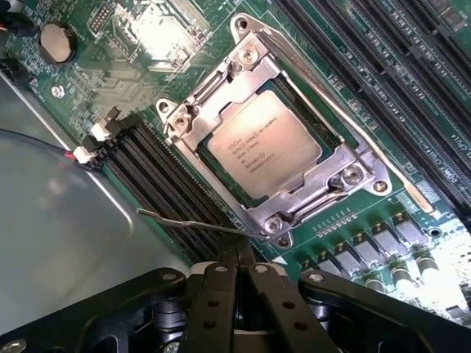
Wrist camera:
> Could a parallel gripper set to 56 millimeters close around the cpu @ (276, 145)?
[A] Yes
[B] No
[A] Yes
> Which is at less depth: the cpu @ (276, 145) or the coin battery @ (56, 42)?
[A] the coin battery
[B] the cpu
[B] the cpu
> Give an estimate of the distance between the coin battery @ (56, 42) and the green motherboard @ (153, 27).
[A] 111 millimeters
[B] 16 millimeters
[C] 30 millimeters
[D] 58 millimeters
[D] 58 millimeters
